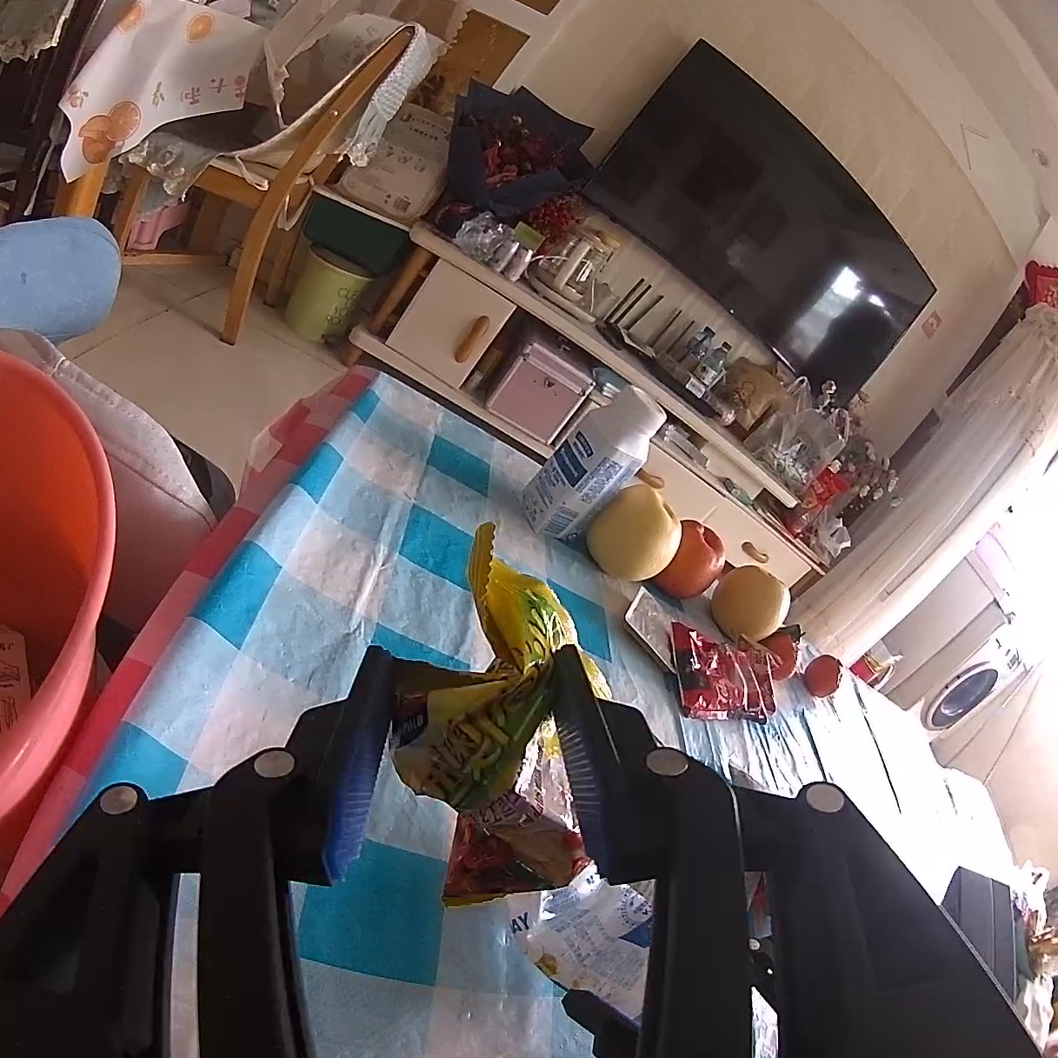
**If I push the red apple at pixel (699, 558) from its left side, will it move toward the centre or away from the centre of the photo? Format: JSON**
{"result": "away from the centre"}

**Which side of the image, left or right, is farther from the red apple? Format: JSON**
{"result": "left"}

